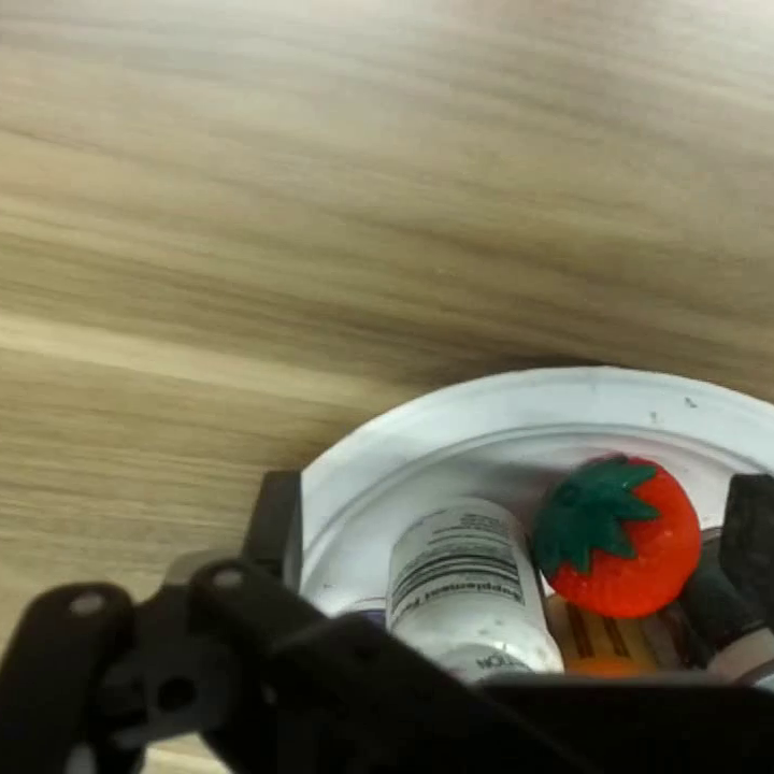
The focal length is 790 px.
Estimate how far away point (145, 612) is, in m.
0.114
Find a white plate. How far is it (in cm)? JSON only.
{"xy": [489, 436], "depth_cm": 22.9}
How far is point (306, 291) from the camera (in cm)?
23.0
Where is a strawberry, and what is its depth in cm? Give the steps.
Position in the image: (618, 541)
Edge pixels: (551, 586), (685, 492)
Size in the image = √((685 − 551)² + (586 − 492)²) = 164 px
True size ≈ 4.4 cm
Depth = focal length × true size ÷ size in the image = 790 × 4.4 ÷ 164 = 21.2 cm
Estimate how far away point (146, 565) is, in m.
0.269
